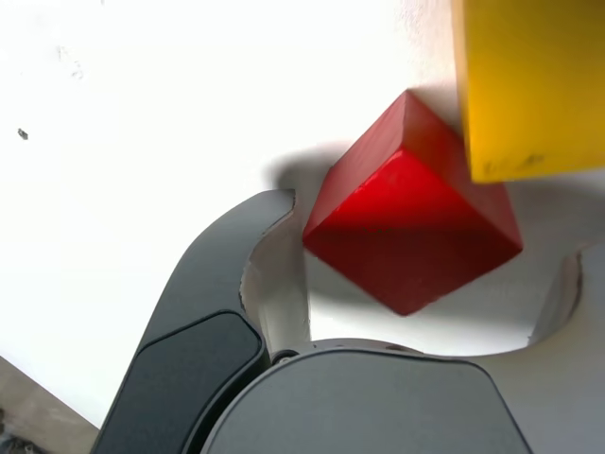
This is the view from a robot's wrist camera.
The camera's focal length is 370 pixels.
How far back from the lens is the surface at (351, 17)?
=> 101 mm
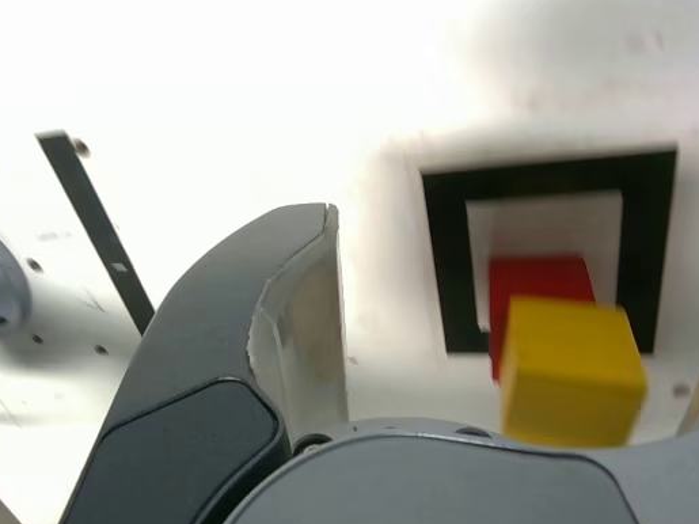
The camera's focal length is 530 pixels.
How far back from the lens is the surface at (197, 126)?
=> 241 mm
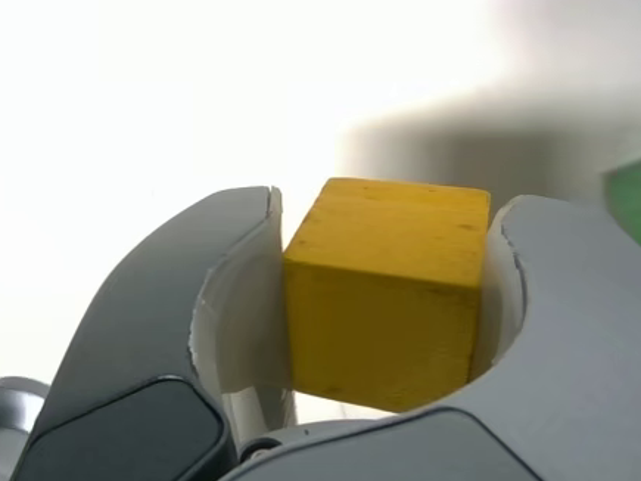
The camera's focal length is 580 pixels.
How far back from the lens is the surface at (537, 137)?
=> 216 mm
